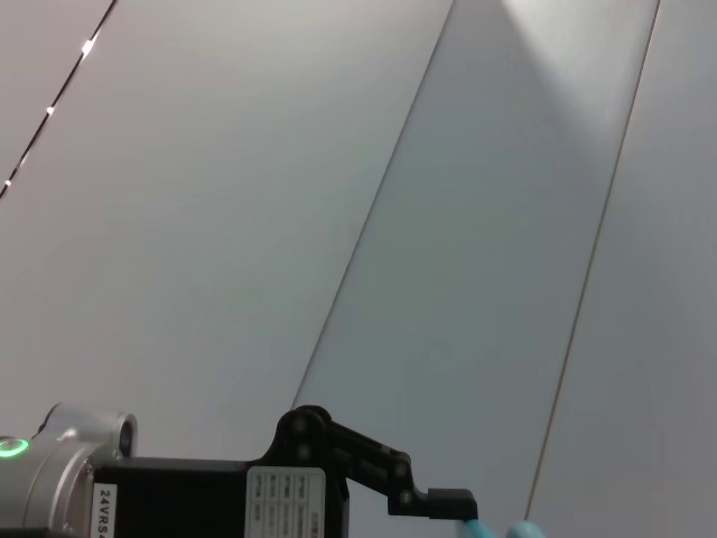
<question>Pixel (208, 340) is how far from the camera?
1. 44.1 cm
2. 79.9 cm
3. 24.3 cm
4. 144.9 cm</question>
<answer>2. 79.9 cm</answer>
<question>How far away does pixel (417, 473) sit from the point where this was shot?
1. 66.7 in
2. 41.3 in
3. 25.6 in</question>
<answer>3. 25.6 in</answer>
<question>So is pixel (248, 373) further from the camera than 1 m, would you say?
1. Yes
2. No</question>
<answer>2. No</answer>
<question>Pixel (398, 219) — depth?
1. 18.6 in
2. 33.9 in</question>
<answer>2. 33.9 in</answer>
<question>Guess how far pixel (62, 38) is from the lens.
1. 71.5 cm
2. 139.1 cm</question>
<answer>1. 71.5 cm</answer>
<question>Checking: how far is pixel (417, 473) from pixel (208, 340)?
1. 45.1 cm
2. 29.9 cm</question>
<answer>2. 29.9 cm</answer>
